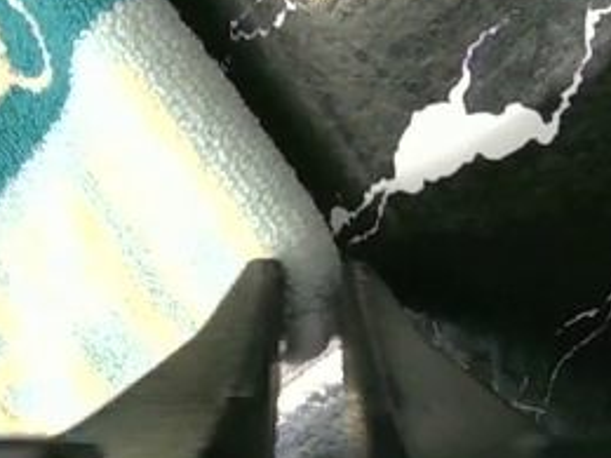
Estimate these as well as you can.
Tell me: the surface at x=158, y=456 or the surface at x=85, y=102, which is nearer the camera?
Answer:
The surface at x=158, y=456.
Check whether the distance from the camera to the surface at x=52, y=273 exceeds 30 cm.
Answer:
No.
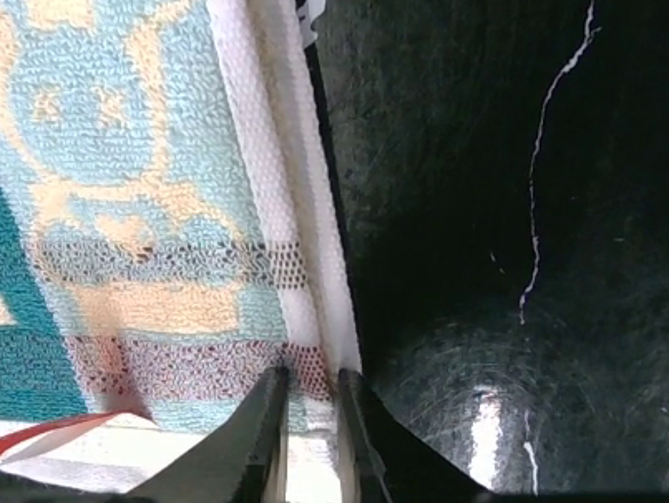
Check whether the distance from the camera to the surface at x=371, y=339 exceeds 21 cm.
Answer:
No.
